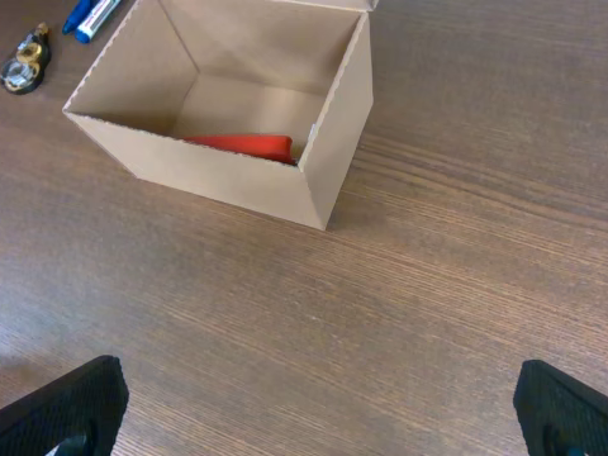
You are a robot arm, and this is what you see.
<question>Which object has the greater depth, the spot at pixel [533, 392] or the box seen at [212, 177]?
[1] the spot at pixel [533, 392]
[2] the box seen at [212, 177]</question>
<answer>[2]</answer>
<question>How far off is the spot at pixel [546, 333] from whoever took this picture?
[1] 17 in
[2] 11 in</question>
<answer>[2]</answer>
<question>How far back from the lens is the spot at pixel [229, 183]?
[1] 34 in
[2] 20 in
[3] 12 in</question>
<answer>[3]</answer>
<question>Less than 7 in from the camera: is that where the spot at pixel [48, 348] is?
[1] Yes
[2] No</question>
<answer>[2]</answer>
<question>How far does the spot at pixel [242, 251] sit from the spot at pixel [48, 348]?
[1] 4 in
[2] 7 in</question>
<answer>[2]</answer>
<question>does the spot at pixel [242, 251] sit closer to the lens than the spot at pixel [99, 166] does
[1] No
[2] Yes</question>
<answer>[2]</answer>
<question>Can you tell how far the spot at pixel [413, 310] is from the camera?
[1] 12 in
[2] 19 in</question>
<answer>[1]</answer>
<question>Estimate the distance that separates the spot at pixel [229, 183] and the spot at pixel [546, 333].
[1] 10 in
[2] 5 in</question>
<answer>[1]</answer>
